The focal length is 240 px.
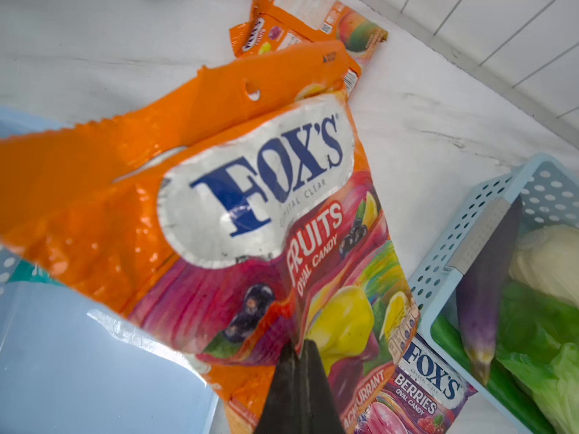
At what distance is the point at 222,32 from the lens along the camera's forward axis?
0.312m

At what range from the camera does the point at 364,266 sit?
0.125 metres

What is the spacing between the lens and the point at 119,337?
0.867ft

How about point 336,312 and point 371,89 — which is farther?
point 371,89

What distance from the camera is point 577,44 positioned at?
26.3cm

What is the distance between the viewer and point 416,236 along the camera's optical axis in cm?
29.8

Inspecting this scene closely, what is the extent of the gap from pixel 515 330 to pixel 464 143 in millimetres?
212

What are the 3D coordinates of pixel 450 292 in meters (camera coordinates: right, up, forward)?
(0.143, -0.062, 0.210)

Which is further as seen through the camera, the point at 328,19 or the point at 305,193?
the point at 328,19

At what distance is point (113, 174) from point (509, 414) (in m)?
0.325

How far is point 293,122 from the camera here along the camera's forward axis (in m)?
0.089

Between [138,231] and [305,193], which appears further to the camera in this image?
[305,193]

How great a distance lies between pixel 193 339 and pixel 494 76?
1.566ft

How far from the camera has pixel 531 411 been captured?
0.227 metres

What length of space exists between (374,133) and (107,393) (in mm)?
407

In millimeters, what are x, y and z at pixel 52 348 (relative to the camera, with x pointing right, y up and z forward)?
(-245, -127, 261)

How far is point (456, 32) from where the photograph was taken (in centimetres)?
32.7

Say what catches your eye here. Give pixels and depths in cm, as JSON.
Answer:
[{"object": "basket", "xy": [55, 368], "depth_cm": 25.9}]
